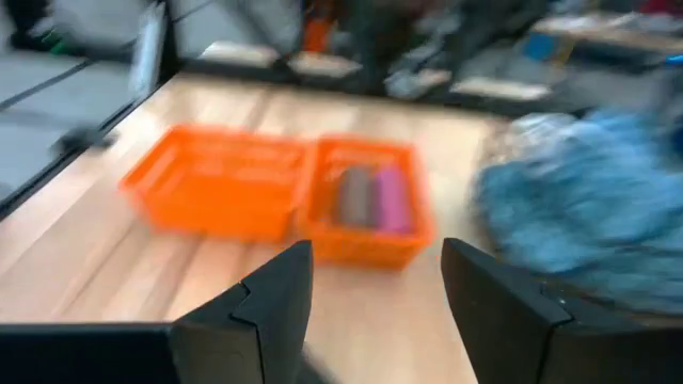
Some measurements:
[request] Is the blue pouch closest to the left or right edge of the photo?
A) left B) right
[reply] B)
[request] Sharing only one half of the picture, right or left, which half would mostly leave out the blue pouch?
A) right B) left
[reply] B)
